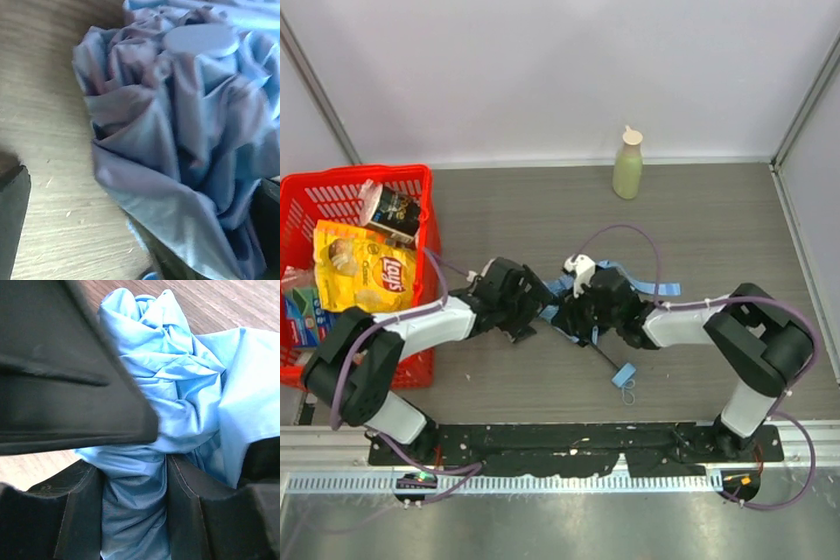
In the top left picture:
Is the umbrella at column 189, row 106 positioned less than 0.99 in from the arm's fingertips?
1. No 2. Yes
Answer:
1.
